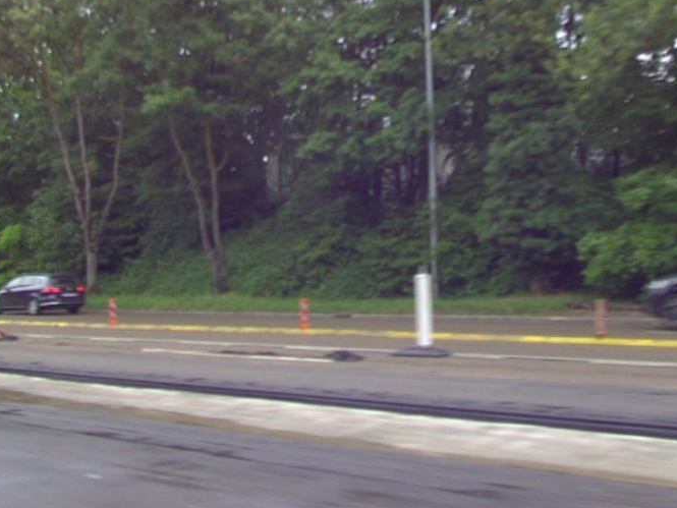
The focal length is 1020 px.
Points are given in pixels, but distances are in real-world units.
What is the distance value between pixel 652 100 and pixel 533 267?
689 cm

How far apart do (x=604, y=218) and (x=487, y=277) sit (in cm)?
397

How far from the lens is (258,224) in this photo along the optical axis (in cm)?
3849

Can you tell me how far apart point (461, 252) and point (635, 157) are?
24.1 ft

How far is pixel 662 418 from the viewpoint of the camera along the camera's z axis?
9.30 metres

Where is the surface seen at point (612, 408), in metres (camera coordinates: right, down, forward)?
(2.73, 1.49, 10.09)

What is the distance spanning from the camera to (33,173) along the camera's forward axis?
52740mm

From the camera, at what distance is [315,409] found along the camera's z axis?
37.2ft

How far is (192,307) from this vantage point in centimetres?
3510

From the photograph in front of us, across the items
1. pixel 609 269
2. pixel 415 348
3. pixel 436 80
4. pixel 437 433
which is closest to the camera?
pixel 437 433

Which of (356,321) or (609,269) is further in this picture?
(356,321)

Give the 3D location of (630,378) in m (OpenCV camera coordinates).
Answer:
(3.65, 1.50, 12.67)

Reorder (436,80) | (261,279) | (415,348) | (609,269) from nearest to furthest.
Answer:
(415,348) < (609,269) < (436,80) < (261,279)

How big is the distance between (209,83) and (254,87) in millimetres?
1888

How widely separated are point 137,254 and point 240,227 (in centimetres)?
688

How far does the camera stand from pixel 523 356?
1600 centimetres

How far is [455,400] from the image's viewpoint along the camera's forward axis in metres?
11.0

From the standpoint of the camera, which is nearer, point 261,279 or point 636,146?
point 636,146

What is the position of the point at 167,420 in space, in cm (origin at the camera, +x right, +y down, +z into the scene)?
(-188, 178, 1111)

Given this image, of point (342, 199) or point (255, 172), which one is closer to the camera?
point (342, 199)

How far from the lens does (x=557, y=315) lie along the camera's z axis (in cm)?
2544

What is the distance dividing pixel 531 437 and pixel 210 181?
3140 cm

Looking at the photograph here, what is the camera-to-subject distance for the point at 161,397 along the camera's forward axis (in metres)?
13.1
